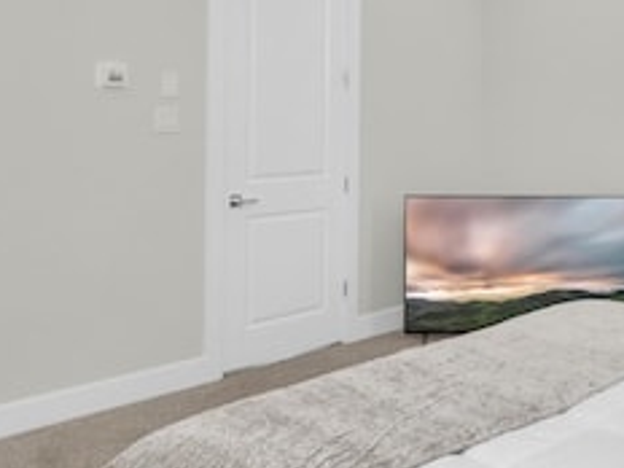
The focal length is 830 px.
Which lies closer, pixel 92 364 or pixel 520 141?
pixel 92 364

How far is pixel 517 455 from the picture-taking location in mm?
1786

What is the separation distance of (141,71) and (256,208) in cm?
93

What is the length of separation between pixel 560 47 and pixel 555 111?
406 mm

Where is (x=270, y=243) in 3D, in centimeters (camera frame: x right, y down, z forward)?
(-19, 3, 450)

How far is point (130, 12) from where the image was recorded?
385 centimetres

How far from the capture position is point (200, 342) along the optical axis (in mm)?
4280

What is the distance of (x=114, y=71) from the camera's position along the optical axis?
3841 mm

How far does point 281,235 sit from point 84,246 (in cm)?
105

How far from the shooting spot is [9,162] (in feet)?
11.9

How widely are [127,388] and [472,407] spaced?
7.79 feet

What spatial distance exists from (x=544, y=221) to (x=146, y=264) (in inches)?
81.2

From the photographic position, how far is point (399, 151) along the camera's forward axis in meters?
4.99

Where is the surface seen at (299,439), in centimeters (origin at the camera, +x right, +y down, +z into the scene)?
(-1, 42, 183)

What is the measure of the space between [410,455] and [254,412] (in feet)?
1.35

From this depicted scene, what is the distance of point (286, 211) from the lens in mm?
4542

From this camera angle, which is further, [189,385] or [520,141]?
[520,141]

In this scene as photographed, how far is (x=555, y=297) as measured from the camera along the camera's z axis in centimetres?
445

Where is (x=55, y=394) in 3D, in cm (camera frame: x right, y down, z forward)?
(-103, 64, 385)

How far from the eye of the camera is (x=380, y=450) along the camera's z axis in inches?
69.8

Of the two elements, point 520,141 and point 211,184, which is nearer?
point 211,184
